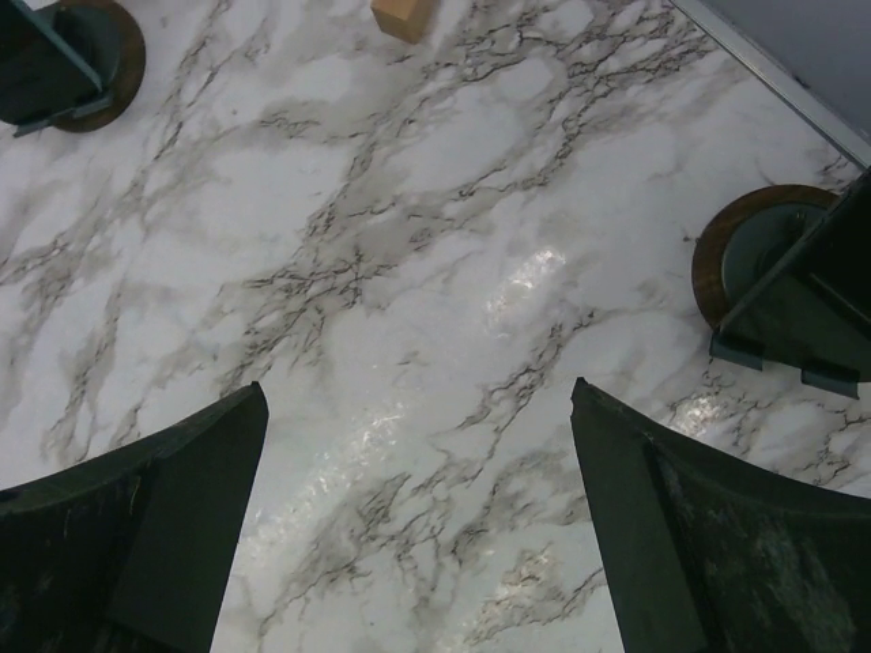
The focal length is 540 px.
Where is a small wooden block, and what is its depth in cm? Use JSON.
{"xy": [403, 19], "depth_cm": 30.1}
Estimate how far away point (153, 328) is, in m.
0.345
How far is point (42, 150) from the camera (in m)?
0.365
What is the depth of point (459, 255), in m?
0.314
